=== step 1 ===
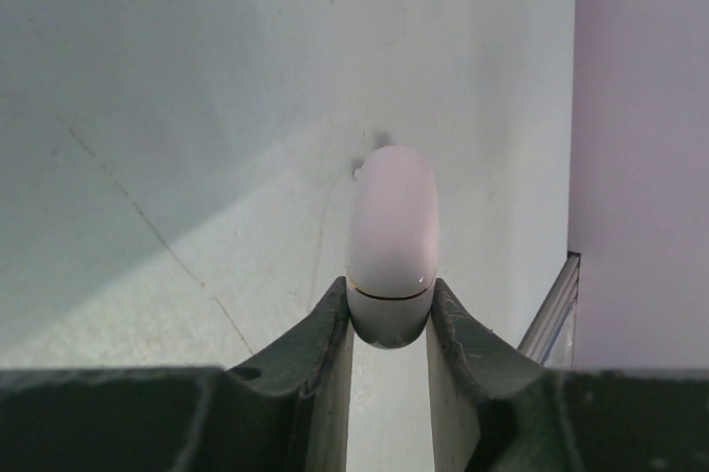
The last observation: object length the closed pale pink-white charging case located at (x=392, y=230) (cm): 5.3
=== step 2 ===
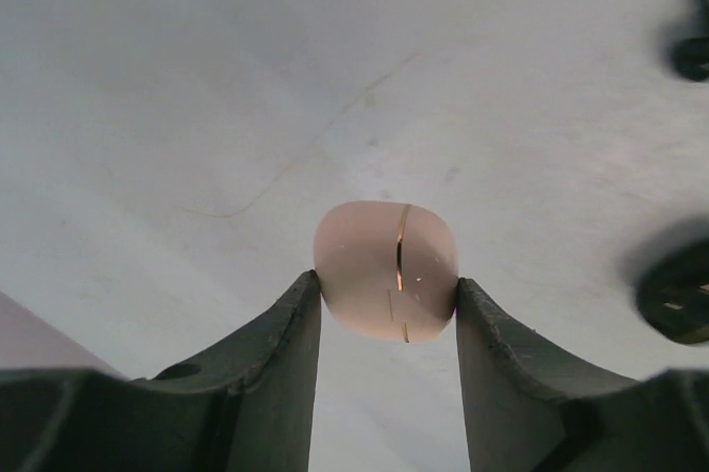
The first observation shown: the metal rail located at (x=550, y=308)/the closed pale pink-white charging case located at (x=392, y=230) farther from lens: metal rail
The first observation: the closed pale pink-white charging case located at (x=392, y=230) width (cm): 2.2
